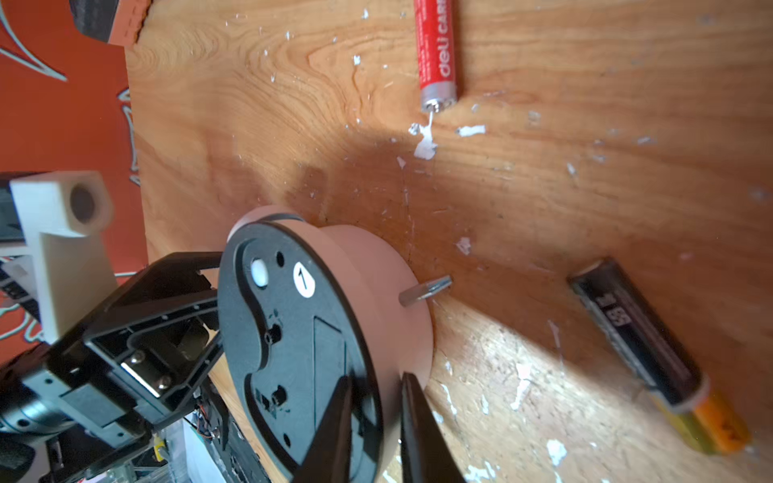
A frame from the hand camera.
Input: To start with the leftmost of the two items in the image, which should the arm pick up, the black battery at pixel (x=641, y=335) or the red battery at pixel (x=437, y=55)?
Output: The red battery
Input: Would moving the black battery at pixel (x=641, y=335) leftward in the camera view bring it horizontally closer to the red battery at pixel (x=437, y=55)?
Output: Yes
